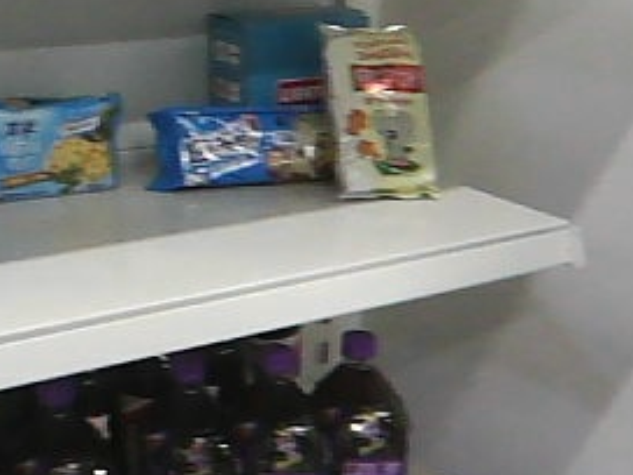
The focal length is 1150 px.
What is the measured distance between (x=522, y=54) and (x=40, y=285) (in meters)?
0.647

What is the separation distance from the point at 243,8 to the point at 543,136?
0.341 metres

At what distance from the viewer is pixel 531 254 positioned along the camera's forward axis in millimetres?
944

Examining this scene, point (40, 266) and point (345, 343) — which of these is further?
point (345, 343)

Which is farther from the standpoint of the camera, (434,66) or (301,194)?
(434,66)

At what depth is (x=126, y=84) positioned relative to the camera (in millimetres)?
1100

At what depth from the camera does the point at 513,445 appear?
1.337 m

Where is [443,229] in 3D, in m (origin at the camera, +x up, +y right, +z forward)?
(0.006, 0.103, 0.949)

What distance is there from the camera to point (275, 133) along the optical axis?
1.056m

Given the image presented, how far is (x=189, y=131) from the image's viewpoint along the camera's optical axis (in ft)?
3.341

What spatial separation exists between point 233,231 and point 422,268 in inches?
6.07

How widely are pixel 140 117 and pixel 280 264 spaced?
33.1 centimetres

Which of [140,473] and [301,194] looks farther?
[301,194]

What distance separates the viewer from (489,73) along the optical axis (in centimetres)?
129.1

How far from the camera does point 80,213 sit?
0.959 meters

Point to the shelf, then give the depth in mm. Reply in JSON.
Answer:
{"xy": [159, 271], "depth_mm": 829}

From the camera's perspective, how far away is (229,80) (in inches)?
43.13

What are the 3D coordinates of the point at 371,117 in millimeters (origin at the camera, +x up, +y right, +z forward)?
(105, 48, 1027)
